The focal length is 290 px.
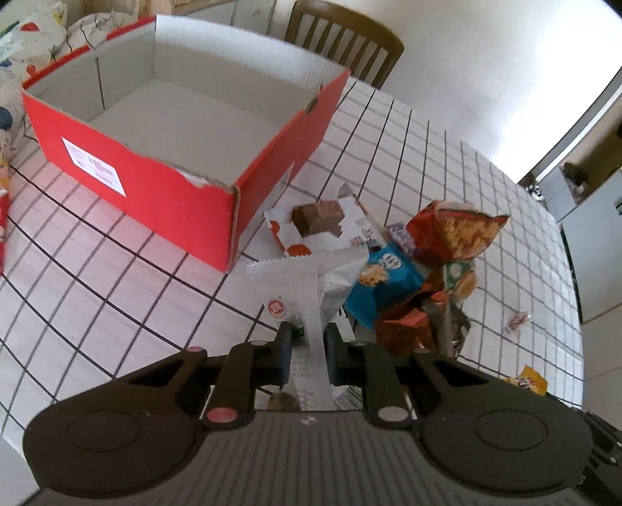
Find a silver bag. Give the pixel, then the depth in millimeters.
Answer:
[311, 280], 122 millimeters

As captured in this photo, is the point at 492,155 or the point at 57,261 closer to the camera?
the point at 57,261

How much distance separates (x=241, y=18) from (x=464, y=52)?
0.770m

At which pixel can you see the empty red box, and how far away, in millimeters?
(156, 183), 154 millimeters

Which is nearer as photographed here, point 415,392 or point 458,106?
point 415,392

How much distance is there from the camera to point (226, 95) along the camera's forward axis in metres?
0.316

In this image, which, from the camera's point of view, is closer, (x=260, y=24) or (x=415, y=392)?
(x=415, y=392)

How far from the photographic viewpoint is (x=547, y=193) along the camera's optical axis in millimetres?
2020

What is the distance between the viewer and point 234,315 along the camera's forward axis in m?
0.214

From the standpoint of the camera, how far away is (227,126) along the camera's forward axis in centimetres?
30.5

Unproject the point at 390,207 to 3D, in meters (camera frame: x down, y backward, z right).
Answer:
(-0.058, -0.317, 0.093)

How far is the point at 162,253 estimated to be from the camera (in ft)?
0.716

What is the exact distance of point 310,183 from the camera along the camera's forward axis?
299mm

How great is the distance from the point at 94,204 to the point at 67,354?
0.139 m

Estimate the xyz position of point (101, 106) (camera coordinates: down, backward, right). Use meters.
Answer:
(-0.192, -0.259, -0.259)

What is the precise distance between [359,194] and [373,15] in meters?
0.921

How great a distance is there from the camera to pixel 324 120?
0.267m

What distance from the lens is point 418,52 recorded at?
808mm

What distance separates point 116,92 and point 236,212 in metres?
0.303
